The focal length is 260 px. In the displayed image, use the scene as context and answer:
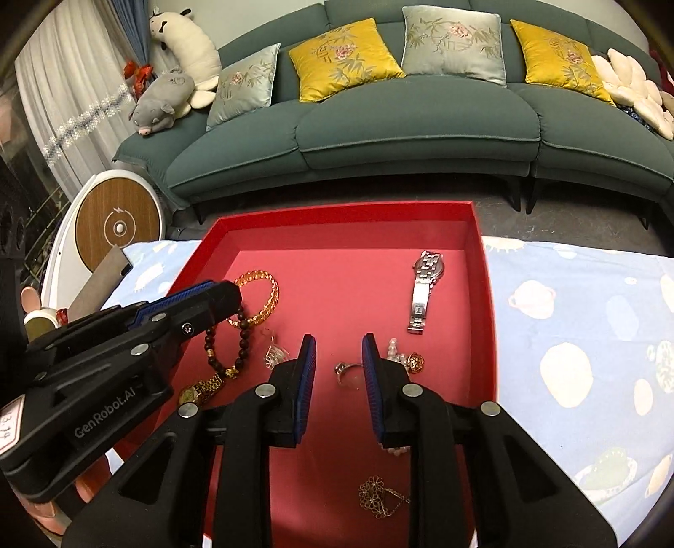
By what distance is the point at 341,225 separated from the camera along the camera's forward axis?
0.214m

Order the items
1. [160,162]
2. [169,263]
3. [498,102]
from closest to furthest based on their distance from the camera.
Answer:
[169,263]
[498,102]
[160,162]

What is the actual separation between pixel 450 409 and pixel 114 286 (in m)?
0.507

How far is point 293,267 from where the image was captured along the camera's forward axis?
23.7 centimetres

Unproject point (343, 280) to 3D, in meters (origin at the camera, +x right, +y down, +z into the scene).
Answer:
(0.005, 0.006, 0.212)

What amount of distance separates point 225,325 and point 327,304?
0.095 meters

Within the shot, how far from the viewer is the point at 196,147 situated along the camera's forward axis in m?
0.880

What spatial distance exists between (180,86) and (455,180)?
136.3 cm

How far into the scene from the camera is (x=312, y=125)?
66.7cm

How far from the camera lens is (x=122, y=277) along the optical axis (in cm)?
34.5

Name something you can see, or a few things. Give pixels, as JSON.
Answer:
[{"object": "ring", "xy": [346, 371]}]

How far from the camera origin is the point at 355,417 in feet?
0.459

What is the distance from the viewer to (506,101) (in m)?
0.476

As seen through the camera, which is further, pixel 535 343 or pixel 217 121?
pixel 217 121

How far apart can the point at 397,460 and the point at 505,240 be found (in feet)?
0.624

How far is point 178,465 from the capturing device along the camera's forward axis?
4.2 centimetres

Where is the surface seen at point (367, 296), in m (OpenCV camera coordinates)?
(0.023, 0.018, 0.196)

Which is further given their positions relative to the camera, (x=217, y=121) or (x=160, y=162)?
(x=217, y=121)
